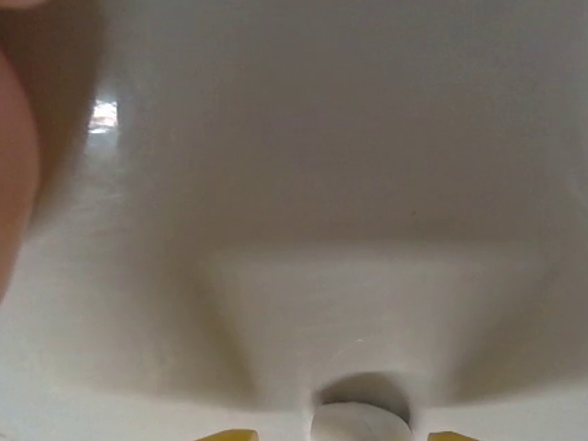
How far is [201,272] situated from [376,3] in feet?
0.14

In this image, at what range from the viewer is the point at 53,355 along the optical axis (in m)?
0.09

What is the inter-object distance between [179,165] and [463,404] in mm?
67

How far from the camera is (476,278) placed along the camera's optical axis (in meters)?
0.07

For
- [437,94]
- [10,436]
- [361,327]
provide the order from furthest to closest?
[10,436] → [361,327] → [437,94]

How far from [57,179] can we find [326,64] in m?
0.03

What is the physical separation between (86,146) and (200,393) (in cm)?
5.0

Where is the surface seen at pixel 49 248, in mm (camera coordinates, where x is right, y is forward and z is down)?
(-32, 73, 4)

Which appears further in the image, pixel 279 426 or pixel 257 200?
pixel 279 426

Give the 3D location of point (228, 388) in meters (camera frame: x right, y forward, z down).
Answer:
(-0.011, 0.094, 0.029)

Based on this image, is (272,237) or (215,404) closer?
(272,237)

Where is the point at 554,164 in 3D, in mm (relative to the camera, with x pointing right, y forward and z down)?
(30, 62, -7)

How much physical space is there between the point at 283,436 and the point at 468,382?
38mm

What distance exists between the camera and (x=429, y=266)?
7.3 centimetres

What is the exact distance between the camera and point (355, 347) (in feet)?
0.28

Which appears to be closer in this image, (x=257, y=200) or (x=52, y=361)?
(x=257, y=200)

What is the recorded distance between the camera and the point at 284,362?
0.09 metres

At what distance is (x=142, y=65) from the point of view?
5.7cm

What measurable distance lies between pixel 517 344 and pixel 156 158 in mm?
61

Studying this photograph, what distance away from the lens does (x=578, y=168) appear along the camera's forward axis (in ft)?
0.20

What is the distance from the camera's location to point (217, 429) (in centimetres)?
10.3

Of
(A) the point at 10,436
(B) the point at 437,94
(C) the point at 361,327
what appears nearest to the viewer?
(B) the point at 437,94

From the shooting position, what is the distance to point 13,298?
0.263ft
